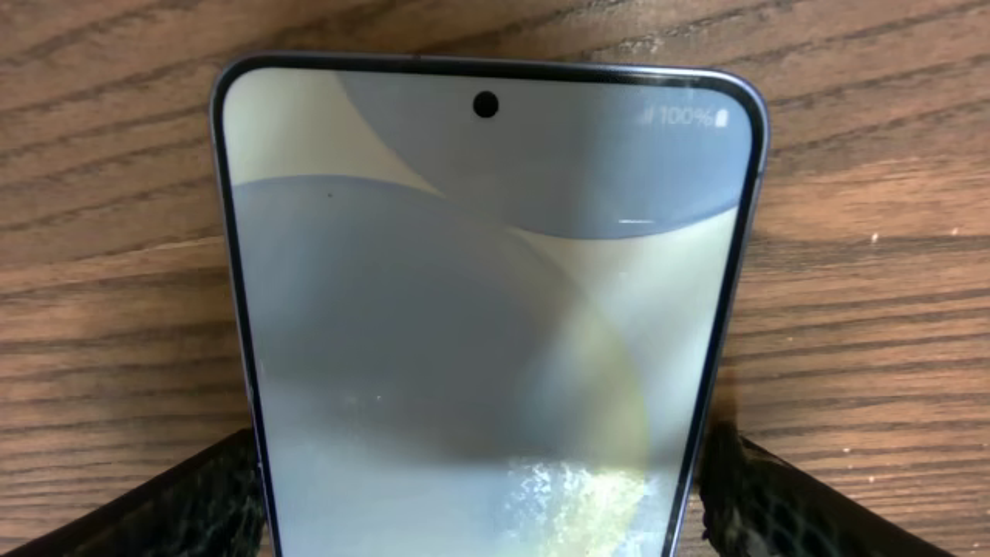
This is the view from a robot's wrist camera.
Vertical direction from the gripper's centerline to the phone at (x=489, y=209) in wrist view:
up
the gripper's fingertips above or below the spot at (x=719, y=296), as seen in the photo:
below
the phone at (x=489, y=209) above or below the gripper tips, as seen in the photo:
above
